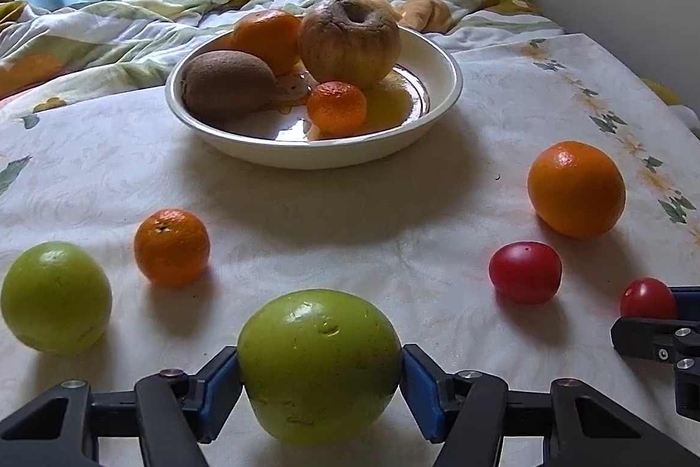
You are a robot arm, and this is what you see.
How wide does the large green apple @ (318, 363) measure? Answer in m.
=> 0.049 meters
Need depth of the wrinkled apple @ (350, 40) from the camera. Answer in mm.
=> 261 millimeters
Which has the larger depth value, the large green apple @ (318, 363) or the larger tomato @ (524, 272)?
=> the larger tomato
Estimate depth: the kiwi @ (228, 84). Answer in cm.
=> 26.4 centimeters
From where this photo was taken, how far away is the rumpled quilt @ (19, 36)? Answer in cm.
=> 70.5 centimeters
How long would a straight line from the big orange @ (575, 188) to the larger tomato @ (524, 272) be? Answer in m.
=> 0.057 meters
